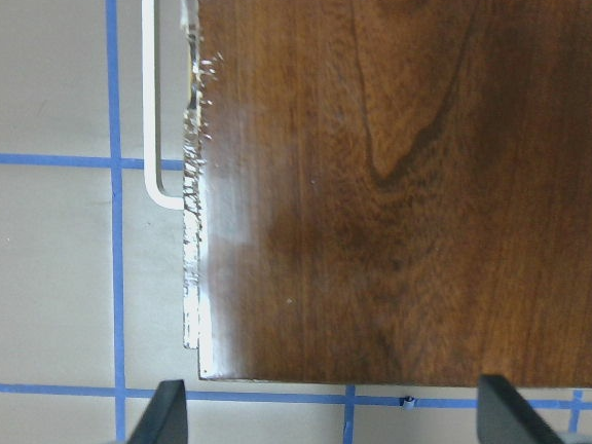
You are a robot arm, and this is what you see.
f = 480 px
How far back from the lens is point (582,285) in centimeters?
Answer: 26.6 centimetres
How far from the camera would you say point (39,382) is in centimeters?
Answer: 49.6 centimetres
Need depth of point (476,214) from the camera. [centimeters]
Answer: 25.9 centimetres
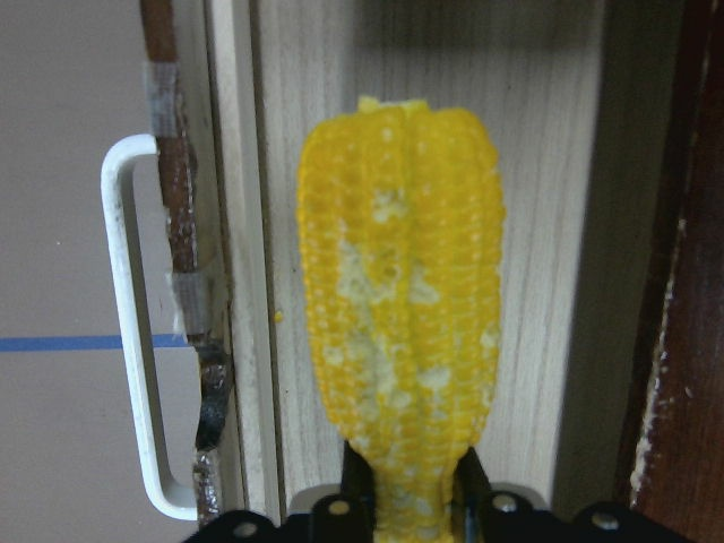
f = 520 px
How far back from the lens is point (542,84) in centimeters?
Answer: 23.1 centimetres
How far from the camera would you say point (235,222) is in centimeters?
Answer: 19.8 centimetres
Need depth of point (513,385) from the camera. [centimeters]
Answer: 27.4 centimetres
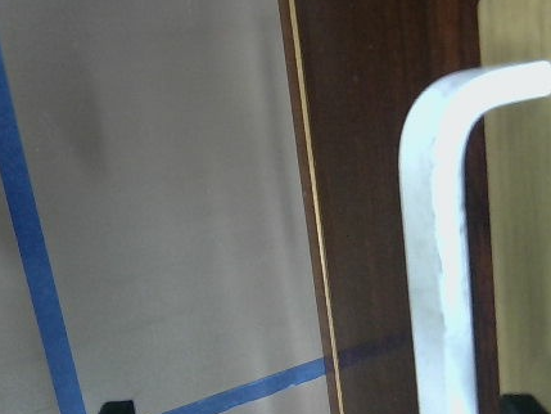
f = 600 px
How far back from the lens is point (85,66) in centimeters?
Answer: 23.7 centimetres
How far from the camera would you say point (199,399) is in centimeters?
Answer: 28.0 centimetres
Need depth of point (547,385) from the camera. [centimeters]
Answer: 14.2 centimetres
